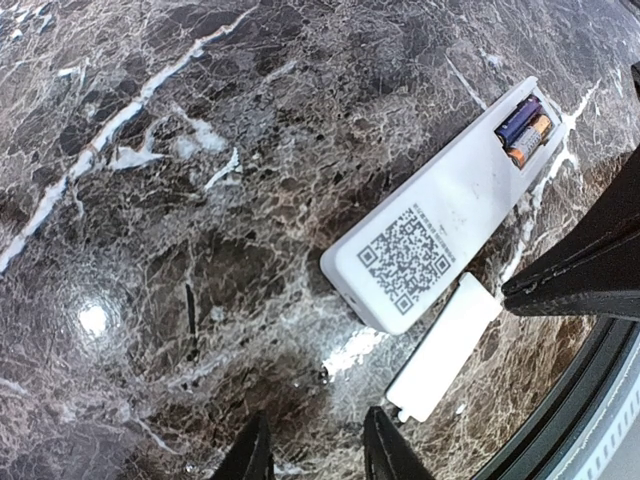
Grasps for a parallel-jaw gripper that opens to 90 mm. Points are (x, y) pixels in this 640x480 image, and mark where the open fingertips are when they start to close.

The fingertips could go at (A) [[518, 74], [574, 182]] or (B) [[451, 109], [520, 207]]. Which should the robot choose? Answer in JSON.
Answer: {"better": "B", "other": "slips"}

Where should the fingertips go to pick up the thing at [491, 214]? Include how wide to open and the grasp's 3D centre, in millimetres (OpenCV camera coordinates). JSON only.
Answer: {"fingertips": [[426, 127], [501, 234]], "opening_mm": 58, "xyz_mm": [67, -26, 136]}

